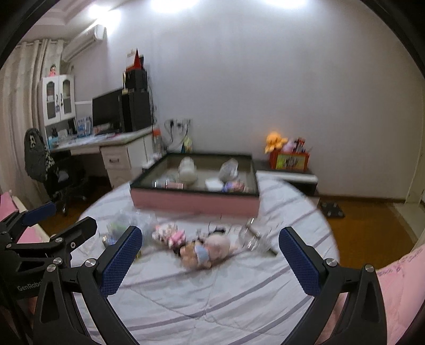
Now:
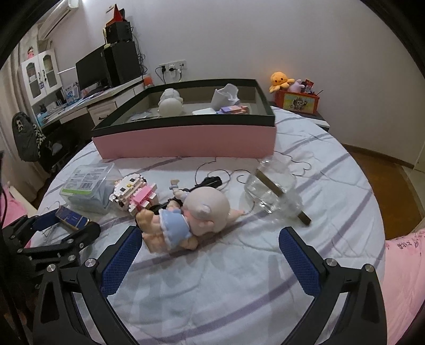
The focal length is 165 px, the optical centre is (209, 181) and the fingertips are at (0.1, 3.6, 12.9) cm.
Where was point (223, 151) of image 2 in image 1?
[225, 211]
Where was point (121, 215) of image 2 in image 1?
[159, 247]
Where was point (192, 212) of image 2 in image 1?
[210, 246]
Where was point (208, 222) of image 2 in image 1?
[219, 251]
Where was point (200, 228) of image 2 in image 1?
[215, 254]
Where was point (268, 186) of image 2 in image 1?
[253, 234]
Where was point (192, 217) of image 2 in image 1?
[210, 248]
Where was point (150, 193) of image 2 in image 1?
[182, 235]
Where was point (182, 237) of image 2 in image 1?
[205, 259]
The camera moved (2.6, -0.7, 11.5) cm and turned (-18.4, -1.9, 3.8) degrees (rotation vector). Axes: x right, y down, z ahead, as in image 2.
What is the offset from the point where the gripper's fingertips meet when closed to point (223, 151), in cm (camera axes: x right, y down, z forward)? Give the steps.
In image 1: (225, 211)
Lens distortion: small
With the camera's turn undone = (225, 211) rotated by (18.4, 1.9, -3.8) degrees = (231, 156)
Disparity in x = 231 - 223 = 8 px, too small to triangulate
Estimated depth ≈ 19.9 cm
Right of the camera = (x - centre x) · depth / focal length = (223 - 209) · 19.9 / 165 = 1.7 cm
Down from the camera = (y - centre y) · depth / focal length = (151 - 181) · 19.9 / 165 = -3.6 cm
From the fingertips = (right, down, depth) - fingertips = (1.7, -3.6, 19.9) - (0.1, 3.6, 12.9) = (1.6, -7.2, 7.0) cm
Between the fingers? no
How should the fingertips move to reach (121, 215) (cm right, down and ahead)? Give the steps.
In image 1: (159, 247)
Lens distortion: too large to triangulate
Estimated depth ≈ 15.3 cm
Right of the camera ≈ -9.2 cm
Down from the camera ≈ 3.5 cm
From the fingertips = (right, down, depth) - fingertips = (-9.2, 3.5, 15.3) - (0.1, 3.6, 12.9) = (-9.3, -0.1, 2.4) cm
Between the fingers? no
